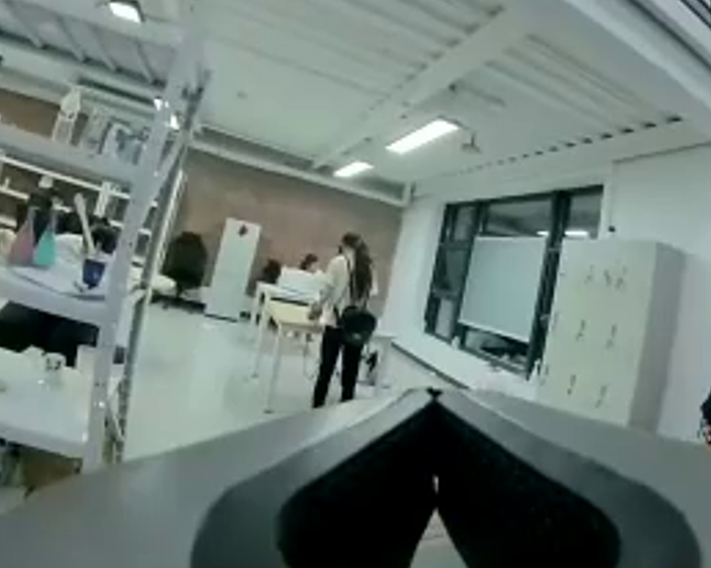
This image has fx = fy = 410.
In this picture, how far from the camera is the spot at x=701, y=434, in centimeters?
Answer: Around 219.9 centimeters.
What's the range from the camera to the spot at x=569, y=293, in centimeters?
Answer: Estimated at 313.5 centimeters.
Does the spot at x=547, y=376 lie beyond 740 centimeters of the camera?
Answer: no
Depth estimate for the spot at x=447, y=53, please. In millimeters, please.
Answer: Approximately 2543 millimeters.
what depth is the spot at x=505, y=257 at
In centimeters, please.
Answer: It's 511.6 centimeters away.
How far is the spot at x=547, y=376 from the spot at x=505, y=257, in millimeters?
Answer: Best guess: 2214 millimeters.
